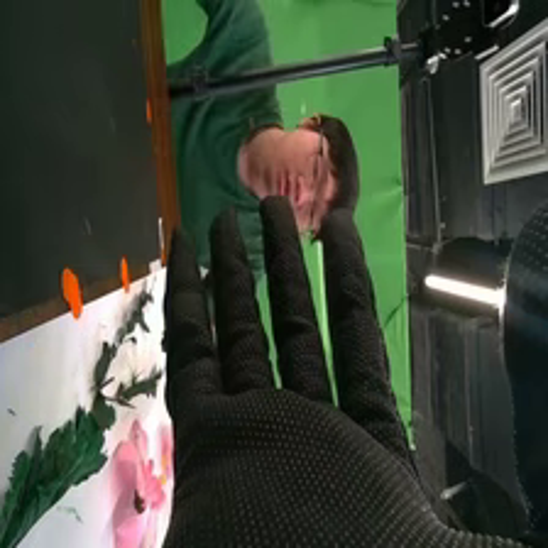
<question>Depth to the spot at [395, 187], please. I need it in cm.</question>
<answer>120.2 centimeters</answer>
<question>What is the Euclidean distance between the spot at [529, 196] and the spot at [343, 30]? I need it in cm.</question>
<answer>91.7 centimeters</answer>
<question>please estimate depth for the spot at [96, 35]
I need it in cm.</question>
<answer>23.7 centimeters</answer>
<question>What depth does the camera see the spot at [96, 165] at? I need it in cm.</question>
<answer>22.2 centimeters</answer>
